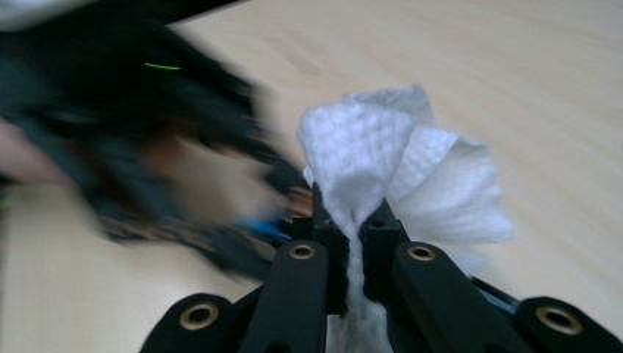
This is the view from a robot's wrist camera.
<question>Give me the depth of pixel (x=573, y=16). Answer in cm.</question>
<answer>31.3 centimetres</answer>
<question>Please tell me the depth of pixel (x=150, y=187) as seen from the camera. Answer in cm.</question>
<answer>12.3 centimetres</answer>
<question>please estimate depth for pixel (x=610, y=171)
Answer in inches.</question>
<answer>7.8 inches</answer>
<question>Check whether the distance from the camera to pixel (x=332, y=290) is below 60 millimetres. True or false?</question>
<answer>False</answer>
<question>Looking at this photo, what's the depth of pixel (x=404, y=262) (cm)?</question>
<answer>6.6 centimetres</answer>
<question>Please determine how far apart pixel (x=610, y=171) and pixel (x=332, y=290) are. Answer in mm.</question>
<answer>221 millimetres</answer>
